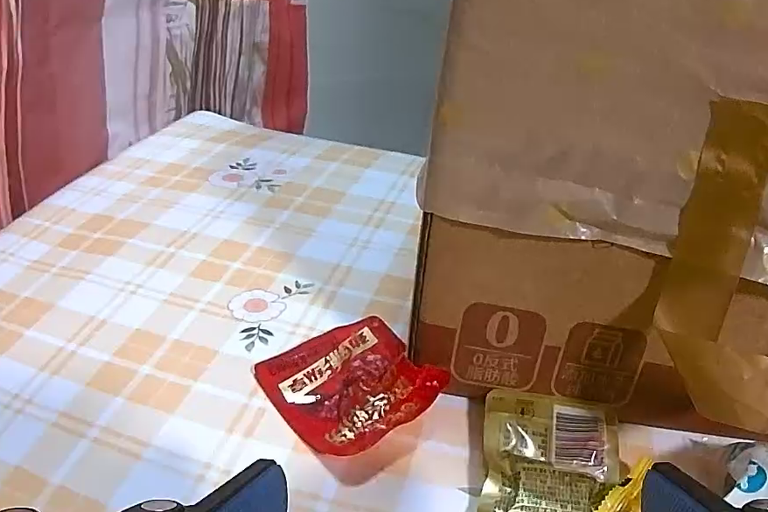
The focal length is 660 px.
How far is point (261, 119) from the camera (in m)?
0.780
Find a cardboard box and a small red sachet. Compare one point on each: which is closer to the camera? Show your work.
Cardboard box: pixel (731, 182), depth ≈ 22.9 cm
Small red sachet: pixel (343, 388), depth ≈ 28.4 cm
Depths: 22.9 < 28.4
Closer: cardboard box
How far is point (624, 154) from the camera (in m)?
0.230
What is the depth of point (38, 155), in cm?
43.6
